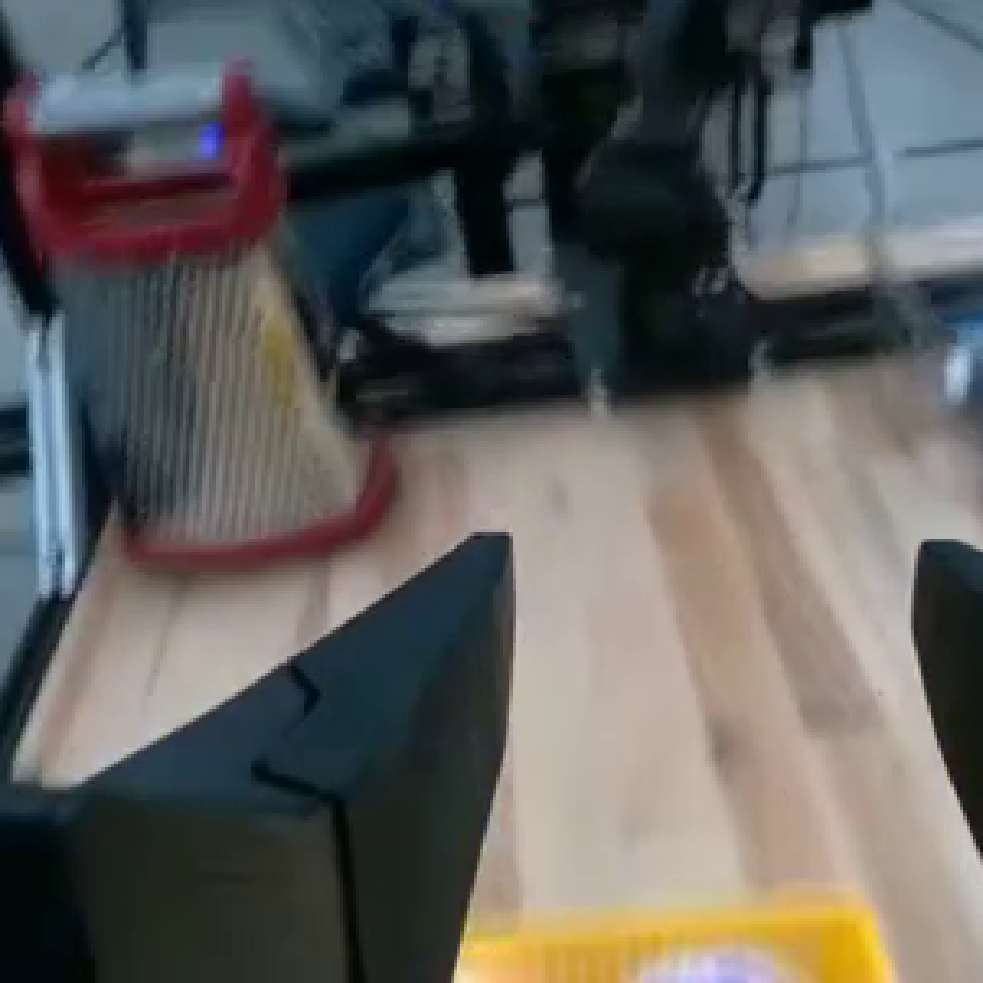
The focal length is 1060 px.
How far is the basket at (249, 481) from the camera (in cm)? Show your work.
Real size ≈ 11.6 cm
Opposite edges: (72, 352), (293, 282)
Apparent size = √((293 - 72)² + (352 - 282)²) = 232 px
Distance = focal length × real size / apparent size = 1060 × 11.6 / 232 = 53.0 cm
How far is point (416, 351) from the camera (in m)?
0.689
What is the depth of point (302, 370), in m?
0.574
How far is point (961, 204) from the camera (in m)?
2.934
